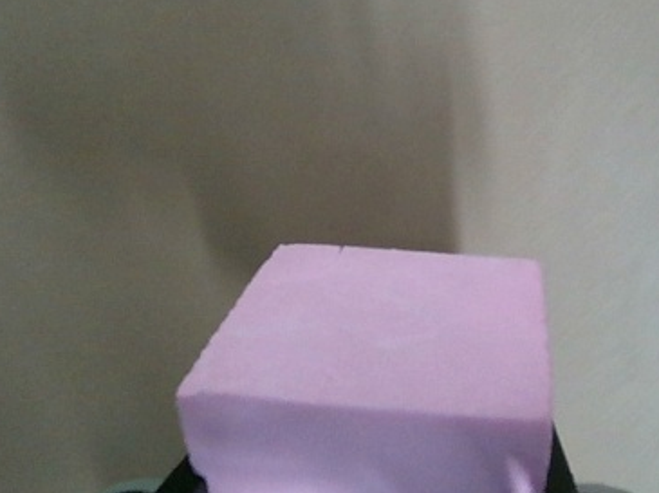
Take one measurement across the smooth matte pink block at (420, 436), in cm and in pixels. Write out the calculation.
Actual span ≈ 6.2 cm
Opposite edges: (185, 436), (549, 436)
Span in the image = 549 - 185 = 364 px
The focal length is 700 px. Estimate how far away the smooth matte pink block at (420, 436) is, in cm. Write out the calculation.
Distance from the camera = focal length × actual span / span in the image = 700 × 6.2 / 364 = 11.9 cm
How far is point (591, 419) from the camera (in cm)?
24.4
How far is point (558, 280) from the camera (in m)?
0.232
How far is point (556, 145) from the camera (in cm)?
22.0
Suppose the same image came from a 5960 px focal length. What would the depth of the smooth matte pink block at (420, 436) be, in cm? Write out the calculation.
Distance from the camera = focal length × actual span / span in the image = 5960 × 6.2 / 364 = 101.5 cm
